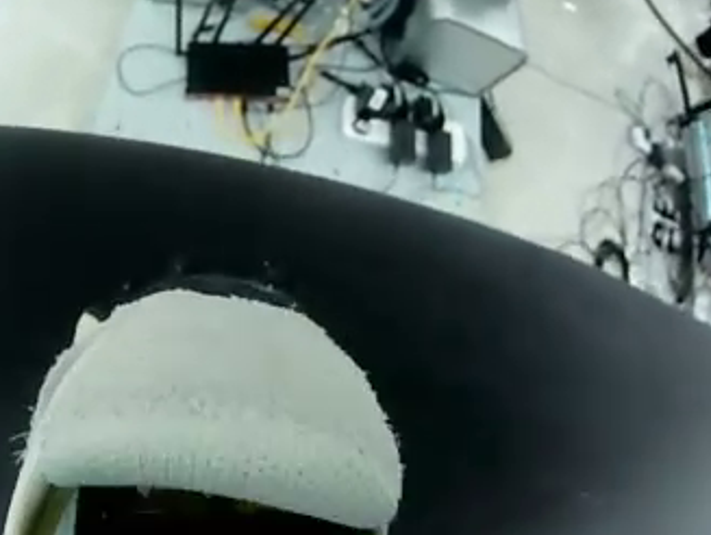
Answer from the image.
For the point at (314, 225) versus the point at (546, 109), the deeper object is the point at (546, 109).
In this image, the depth of the point at (170, 88) is roughly 778mm.
From where the picture was taken, the point at (572, 96) is about 1314mm away.
Of the point at (168, 114) and the point at (25, 422), the more distant from the viewpoint is the point at (168, 114).
From the lens, the point at (144, 162) is about 147mm away.
A string stretched from the point at (25, 422) to the point at (546, 109) would measure 1433mm.
The distance from the point at (144, 162) to the point at (170, 88) is 750mm.
